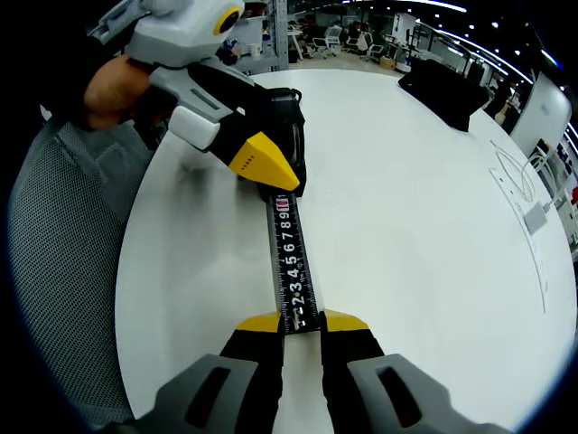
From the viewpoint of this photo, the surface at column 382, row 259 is 14 cm away.
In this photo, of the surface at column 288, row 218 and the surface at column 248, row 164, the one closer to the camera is the surface at column 248, row 164.
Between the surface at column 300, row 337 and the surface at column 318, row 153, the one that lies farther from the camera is the surface at column 318, row 153.
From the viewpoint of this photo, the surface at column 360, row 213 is 17 cm away.
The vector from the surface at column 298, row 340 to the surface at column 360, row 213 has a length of 12 cm.
